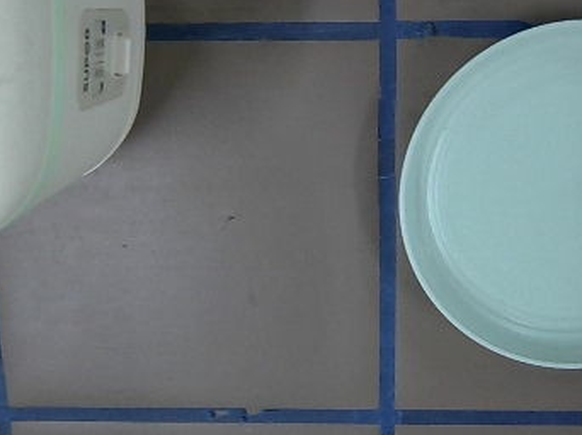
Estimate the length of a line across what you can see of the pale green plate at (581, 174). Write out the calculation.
True span ~ 20.2 cm
Opposite edges: (580, 21), (580, 366)
Apparent span = 366 - 21 = 345 px
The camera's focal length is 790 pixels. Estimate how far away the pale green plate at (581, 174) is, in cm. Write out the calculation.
Distance = focal length * true span / apparent span = 790 * 20.2 / 345 = 46.3 cm
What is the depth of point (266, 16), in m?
0.45
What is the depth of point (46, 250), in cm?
47.9
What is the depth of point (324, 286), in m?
0.48
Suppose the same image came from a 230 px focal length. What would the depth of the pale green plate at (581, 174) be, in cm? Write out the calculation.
Distance = focal length * true span / apparent span = 230 * 20.2 / 345 = 13.5 cm
